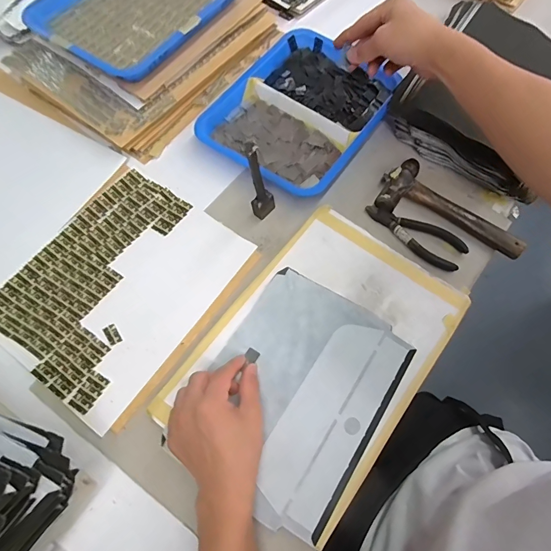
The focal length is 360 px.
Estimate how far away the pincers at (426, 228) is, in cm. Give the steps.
Edge pixels: (366, 213), (457, 265)
True size ~ 14.7 cm
Size in pixels = sqrt((457 - 366)**2 + (265 - 213)**2) = 105 px
Depth = focal length * true size / size in pixels = 360 * 14.7 / 105 = 50.4 cm
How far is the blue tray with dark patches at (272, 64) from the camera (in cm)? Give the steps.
Edge pixels: (240, 75), (363, 147)
True size ~ 21.5 cm
Size in pixels = sqrt((363 - 240)**2 + (147 - 75)**2) = 143 px
Depth = focal length * true size / size in pixels = 360 * 21.5 / 143 = 54.1 cm
